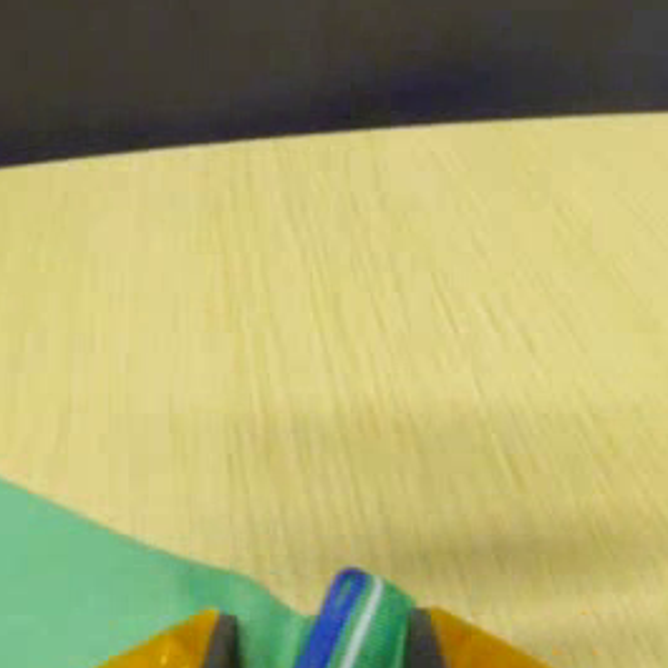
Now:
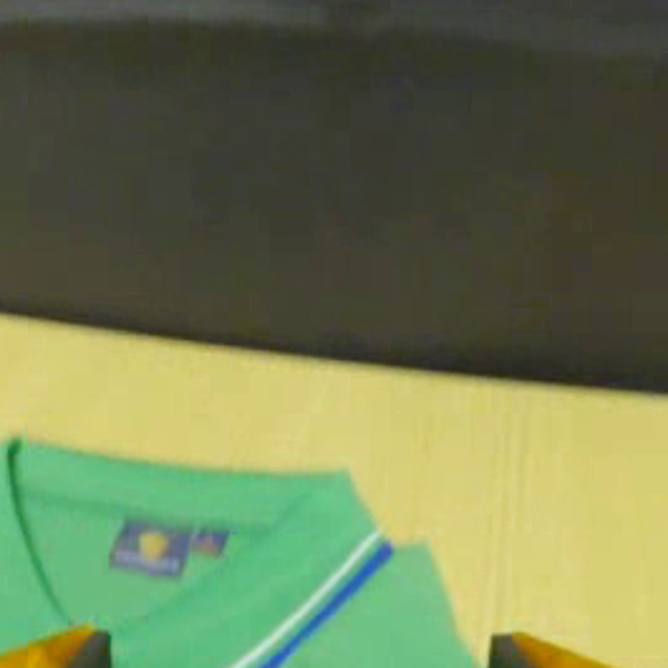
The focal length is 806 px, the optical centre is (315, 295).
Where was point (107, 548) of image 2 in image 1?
out of view
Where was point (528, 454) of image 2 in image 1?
out of view
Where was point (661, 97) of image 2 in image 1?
out of view
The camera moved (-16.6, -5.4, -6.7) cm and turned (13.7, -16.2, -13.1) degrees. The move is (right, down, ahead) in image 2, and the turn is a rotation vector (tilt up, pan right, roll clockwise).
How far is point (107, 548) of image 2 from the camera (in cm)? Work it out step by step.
In image 1: out of view, so can't triangulate
Depth by eye ≈ 26.9 cm
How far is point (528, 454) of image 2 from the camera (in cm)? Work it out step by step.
In image 1: out of view, so can't triangulate
Depth by eye ≈ 32.2 cm
